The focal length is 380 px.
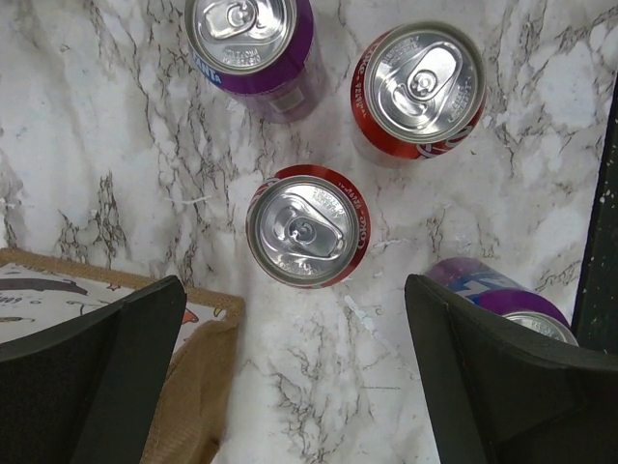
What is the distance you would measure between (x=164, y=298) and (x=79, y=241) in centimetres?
23.9

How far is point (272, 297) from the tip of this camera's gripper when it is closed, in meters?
0.164

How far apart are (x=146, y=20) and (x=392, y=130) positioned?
0.233 m

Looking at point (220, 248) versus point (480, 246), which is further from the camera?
point (220, 248)

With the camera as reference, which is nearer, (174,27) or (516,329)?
(516,329)

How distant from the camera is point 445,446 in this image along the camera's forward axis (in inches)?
4.19

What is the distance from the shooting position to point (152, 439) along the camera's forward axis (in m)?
0.181

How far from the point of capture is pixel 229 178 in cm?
30.0

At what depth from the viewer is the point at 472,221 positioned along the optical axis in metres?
0.285

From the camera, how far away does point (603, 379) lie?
4.9 cm

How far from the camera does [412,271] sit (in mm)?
295

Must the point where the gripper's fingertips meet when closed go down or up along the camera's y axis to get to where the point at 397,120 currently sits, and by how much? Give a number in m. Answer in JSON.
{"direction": "up", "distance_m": 0.072}

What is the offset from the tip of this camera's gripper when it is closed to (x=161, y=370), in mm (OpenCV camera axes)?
(-44, 27, -21)

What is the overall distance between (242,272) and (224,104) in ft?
0.434

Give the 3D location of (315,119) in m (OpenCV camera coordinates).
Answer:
(0.002, -0.089, 0.287)

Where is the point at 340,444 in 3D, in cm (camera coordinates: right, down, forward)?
(2.4, 17.6, 31.9)

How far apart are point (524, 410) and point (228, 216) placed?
26.4 centimetres

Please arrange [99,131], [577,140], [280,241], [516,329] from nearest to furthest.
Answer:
[516,329], [280,241], [577,140], [99,131]

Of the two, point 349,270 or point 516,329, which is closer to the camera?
point 516,329

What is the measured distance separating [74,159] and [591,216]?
0.407 meters

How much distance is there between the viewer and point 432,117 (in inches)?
6.78

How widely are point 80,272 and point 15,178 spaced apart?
0.097 meters

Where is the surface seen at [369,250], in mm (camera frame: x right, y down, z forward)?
(44, 11, 296)

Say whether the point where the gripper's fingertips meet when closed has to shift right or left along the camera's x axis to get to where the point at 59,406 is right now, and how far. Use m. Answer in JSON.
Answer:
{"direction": "left", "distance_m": 0.045}

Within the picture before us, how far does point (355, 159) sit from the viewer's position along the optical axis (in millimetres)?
288

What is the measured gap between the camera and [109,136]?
1.000ft

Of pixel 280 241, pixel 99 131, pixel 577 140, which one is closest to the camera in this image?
pixel 280 241
